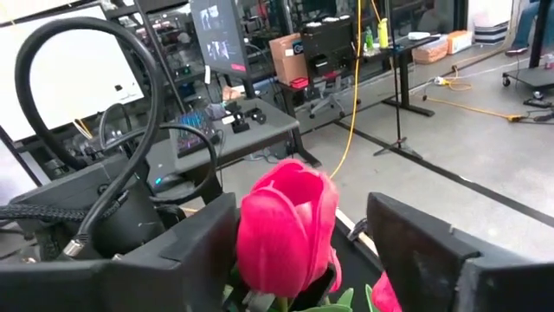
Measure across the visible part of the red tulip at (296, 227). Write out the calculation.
Physical span ≈ 3.1 cm
Edges: (238, 230), (333, 226)
Span in pixels = √((333 − 238)² + (230 − 226)²) = 95 px
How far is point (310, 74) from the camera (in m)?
2.270
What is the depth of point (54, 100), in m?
2.587
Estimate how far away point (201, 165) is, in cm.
92.9
